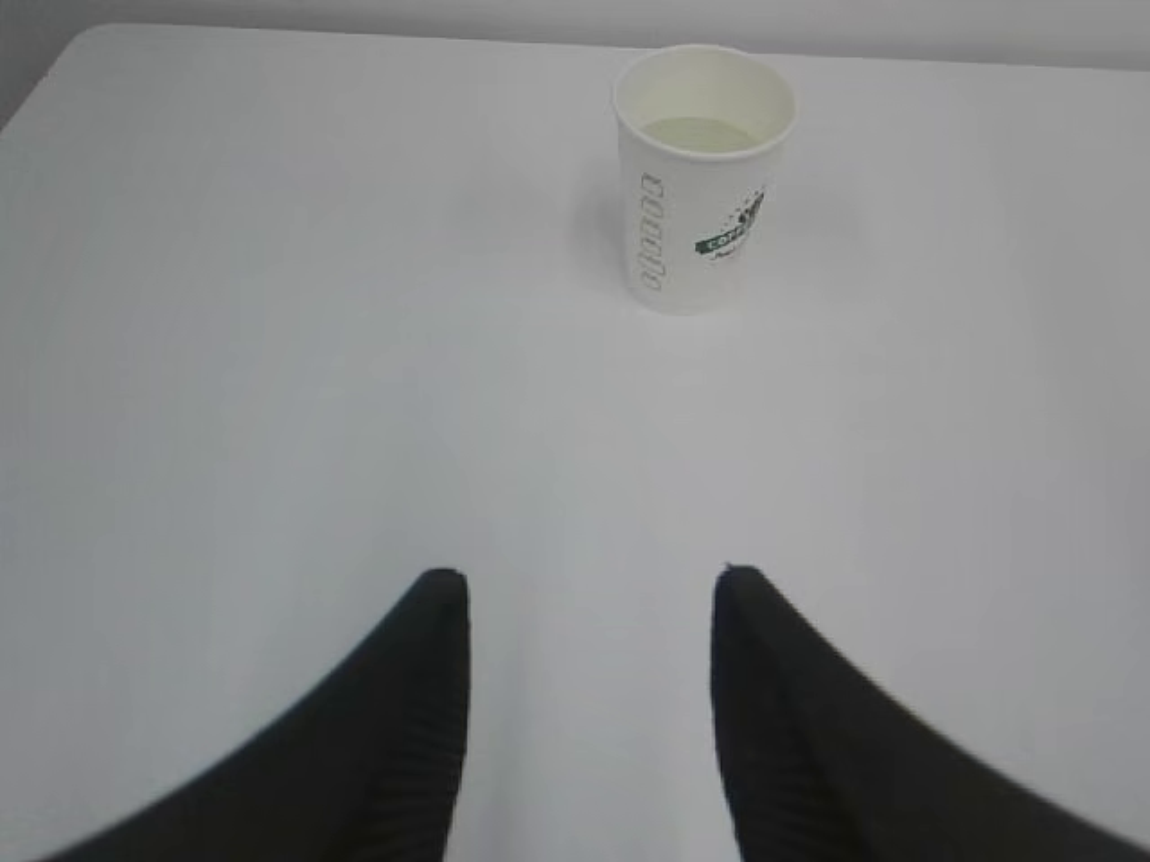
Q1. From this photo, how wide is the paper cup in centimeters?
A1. Somewhere near 7.1 centimetres.

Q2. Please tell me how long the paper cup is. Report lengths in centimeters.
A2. Approximately 12.8 centimetres.

